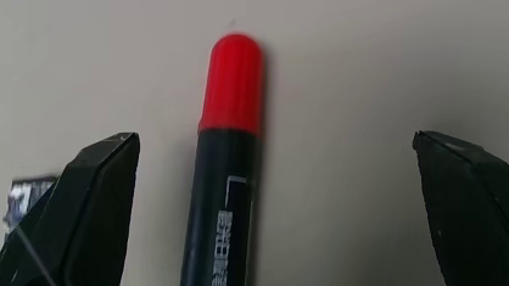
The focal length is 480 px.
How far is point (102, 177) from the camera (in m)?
0.097
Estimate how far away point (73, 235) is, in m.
0.083
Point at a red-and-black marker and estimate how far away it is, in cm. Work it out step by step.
Location: (230, 97)
Edges: (193, 177), (255, 184)
Span in the image = sqrt((255 - 193)^2 + (184 - 177)^2) = 62 px
True span ≈ 1.9 cm
Depth = focal length * true span / span in the image = 480 * 1.9 / 62 = 14.7 cm
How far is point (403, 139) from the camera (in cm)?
14.5
